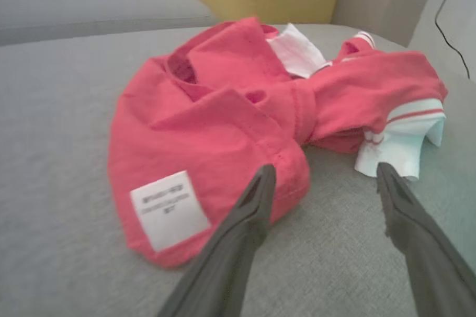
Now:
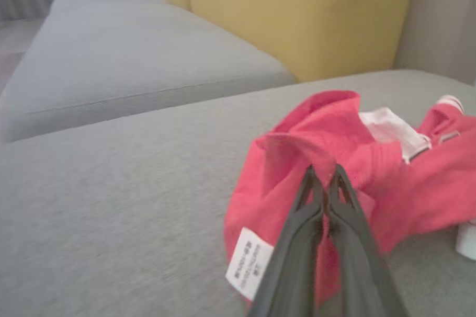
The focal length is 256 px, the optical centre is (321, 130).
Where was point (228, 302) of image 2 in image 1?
[105, 216]
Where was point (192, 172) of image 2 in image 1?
[77, 100]
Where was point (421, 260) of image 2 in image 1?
[320, 178]
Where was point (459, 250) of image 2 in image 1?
[357, 168]
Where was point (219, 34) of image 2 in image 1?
out of view
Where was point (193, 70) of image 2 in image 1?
[97, 6]
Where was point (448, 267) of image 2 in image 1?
[346, 183]
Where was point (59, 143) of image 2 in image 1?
out of view
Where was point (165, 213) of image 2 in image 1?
[38, 138]
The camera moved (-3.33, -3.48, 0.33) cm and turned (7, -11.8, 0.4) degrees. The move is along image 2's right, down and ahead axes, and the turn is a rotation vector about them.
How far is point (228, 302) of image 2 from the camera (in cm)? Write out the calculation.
In image 1: (105, 216)
Lens distortion: too large to triangulate
Depth: about 14.5 cm
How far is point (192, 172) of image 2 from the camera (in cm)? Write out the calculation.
In image 1: (77, 100)
Lens distortion: too large to triangulate
Depth: about 23.0 cm
